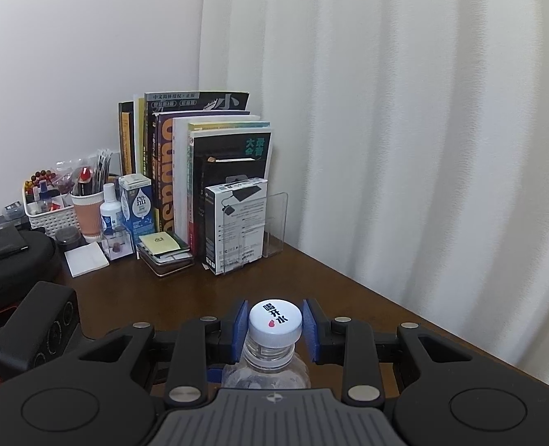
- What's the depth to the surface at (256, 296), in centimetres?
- I'd estimate 46.7 centimetres.
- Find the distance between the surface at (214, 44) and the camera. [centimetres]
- Roughly 68.6 centimetres from the viewpoint.
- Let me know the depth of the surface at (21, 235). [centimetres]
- 43.7 centimetres.
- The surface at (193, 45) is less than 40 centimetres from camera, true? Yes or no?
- No
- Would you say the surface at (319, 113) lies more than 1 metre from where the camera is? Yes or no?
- No
